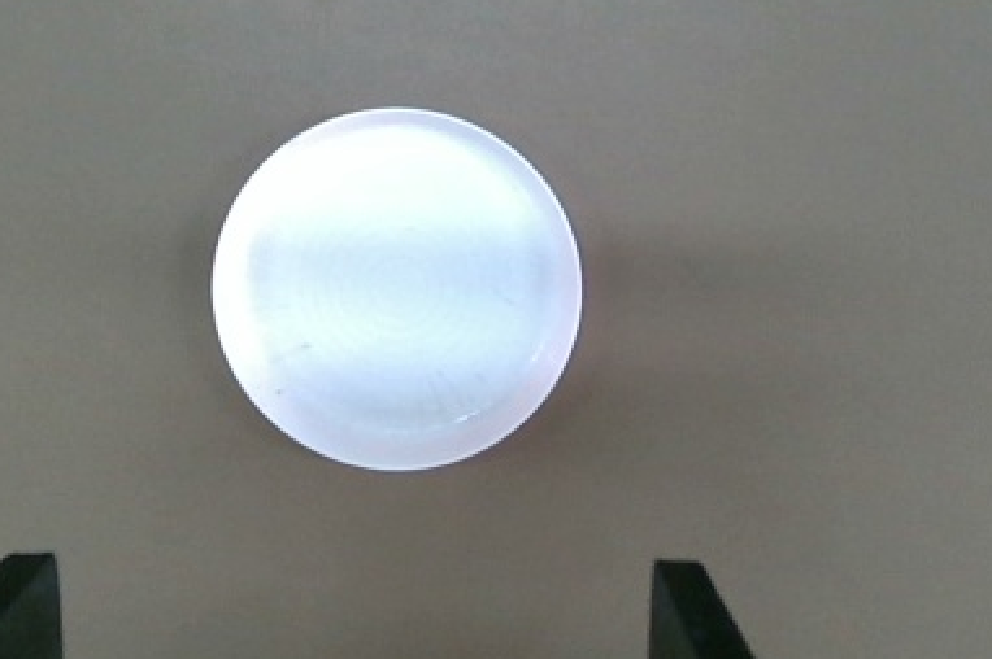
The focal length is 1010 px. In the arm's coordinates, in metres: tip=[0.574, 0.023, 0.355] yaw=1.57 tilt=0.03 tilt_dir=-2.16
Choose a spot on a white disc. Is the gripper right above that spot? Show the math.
White disc: at (393, 268)
Spot straight below the gripper: (421, 267)
Offset right in the picture ≈ -0.014 m
Offset up in the picture ≈ 0.000 m
Picture right, in the arm's axes = (cos(yaw), sin(yaw)) = (cos(1.57), sin(1.57)) = (0.001, 1.000)
Picture up, in the arm's axes = (-sin(yaw), cos(yaw)) = (-1.000, 0.001)
Move = offset right × picture right + offset up × picture up = -0.014 × (0.001, 1.000) + 0.000 × (-1.000, 0.001) = (0.000, -0.014) m
New position = tip + move = (0.574, 0.023) + (0.000, -0.014) = (0.574, 0.009) m
Distance to move = √(0.000² + (-0.014)²) = 0.014 m
Lined up (within 0.02 m)? 0.014 < 0.02, so yes
